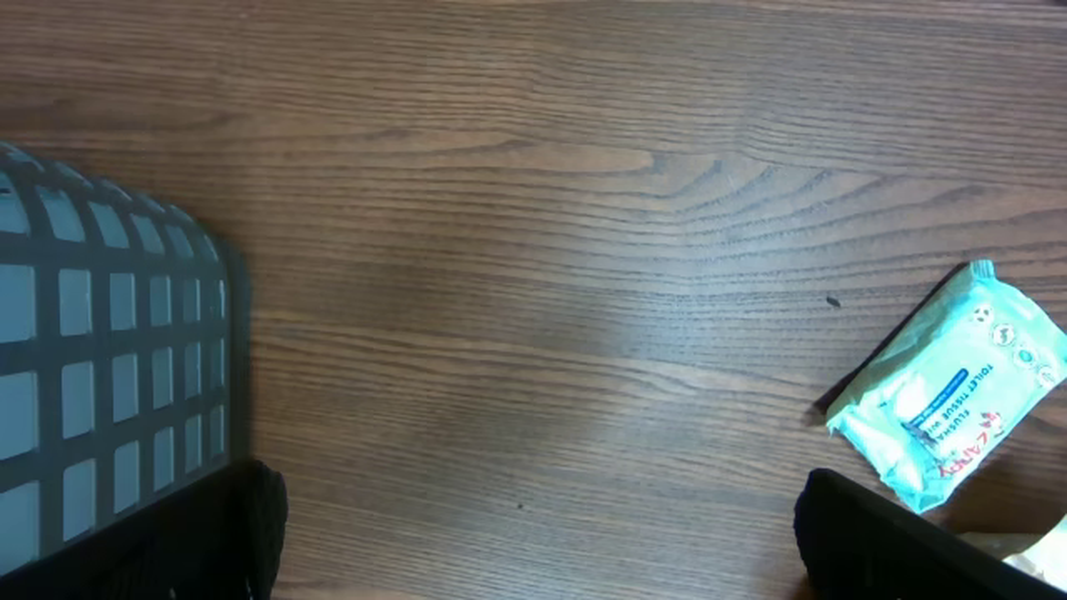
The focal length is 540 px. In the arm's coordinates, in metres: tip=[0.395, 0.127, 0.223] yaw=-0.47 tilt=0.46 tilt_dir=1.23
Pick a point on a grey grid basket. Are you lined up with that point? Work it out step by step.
Grey grid basket: at (117, 305)
Going straight down, the gripper lands at: (559, 359)
Error right in the picture ≈ -0.168 m
Error up in the picture ≈ 0.031 m
Picture right, in the arm's axes = (cos(yaw), sin(yaw)) = (cos(-0.47), sin(-0.47)) = (0.892, -0.453)
Picture up, in the arm's axes = (-sin(yaw), cos(yaw)) = (0.453, 0.892)
Move = error right × picture right + error up × picture up = -0.168 × (0.892, -0.453) + 0.031 × (0.453, 0.892) = (-0.136, 0.104) m
Target = tip + move = (0.395, 0.127) + (-0.136, 0.104) = (0.259, 0.231) m
Distance to move = √((-0.136)² + 0.104²) = 0.171 m
Lined up (within 0.02 m)? 0.171 ≥ 0.02, so no
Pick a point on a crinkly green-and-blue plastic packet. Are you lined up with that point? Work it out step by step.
Crinkly green-and-blue plastic packet: at (931, 405)
Going straight down, the gripper lands at: (559, 359)
Error right in the picture ≈ 0.197 m
Error up in the picture ≈ -0.019 m
Picture right, in the arm's axes = (cos(yaw), sin(yaw)) = (cos(-0.47), sin(-0.47)) = (0.892, -0.453)
Picture up, in the arm's axes = (-sin(yaw), cos(yaw)) = (0.453, 0.892)
Move = error right × picture right + error up × picture up = 0.197 × (0.892, -0.453) + (-0.019) × (0.453, 0.892) = (0.167, -0.106) m
Target = tip + move = (0.395, 0.127) + (0.167, -0.106) = (0.562, 0.021) m
Distance to move = √(0.167² + (-0.106)²) = 0.198 m
Lined up (within 0.02 m)? 0.198 ≥ 0.02, so no
